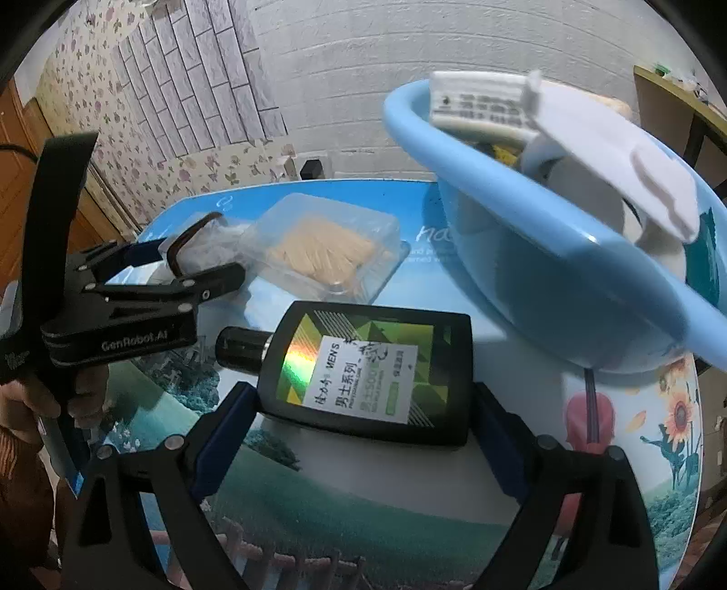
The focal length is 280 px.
- larger camera distance the spot at pixel column 303, row 466 or the spot at pixel column 354, row 239: The spot at pixel column 354, row 239
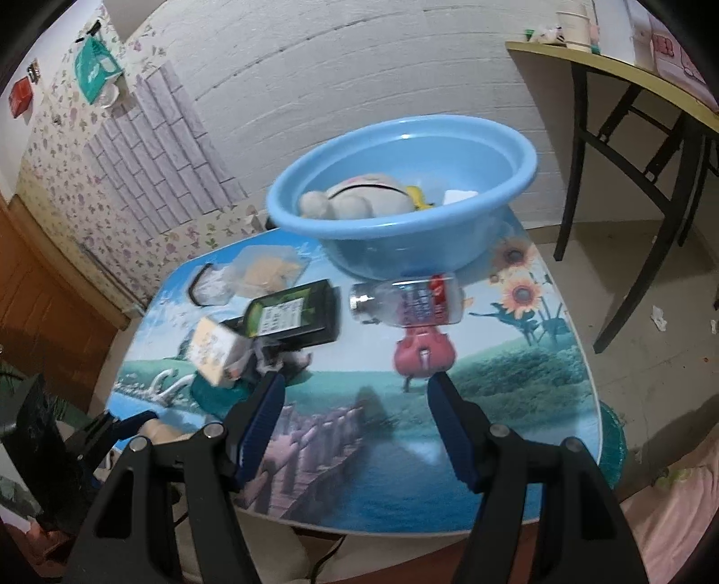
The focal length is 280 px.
- larger camera distance the spot at pixel column 392, row 223 or the spot at pixel column 488, row 230: The spot at pixel column 488, row 230
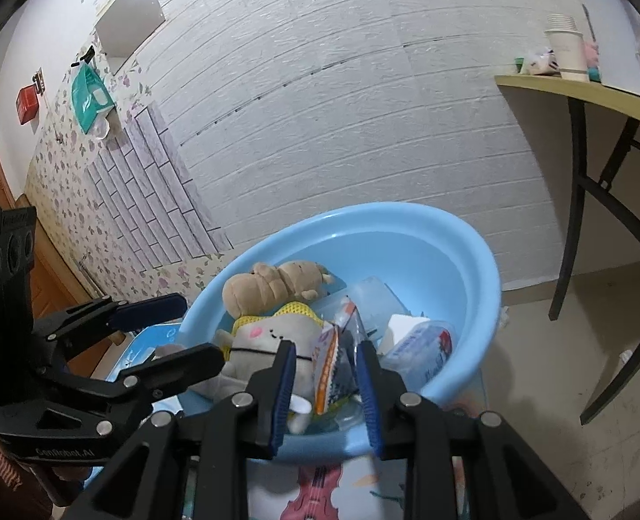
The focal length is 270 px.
- larger camera distance the spot at pixel column 199, row 334 or the spot at pixel column 294, row 130: The spot at pixel column 294, row 130
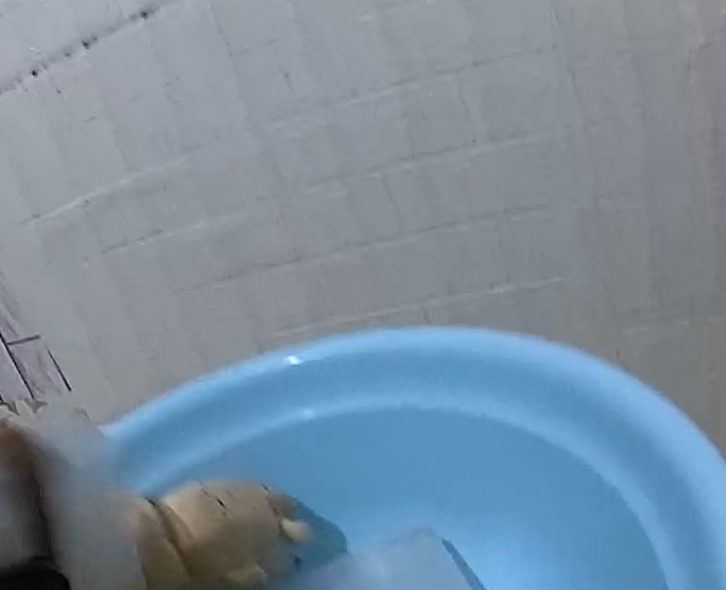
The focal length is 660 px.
- larger camera distance the spot at pixel column 474, row 61 or the spot at pixel column 436, row 311: The spot at pixel column 436, row 311
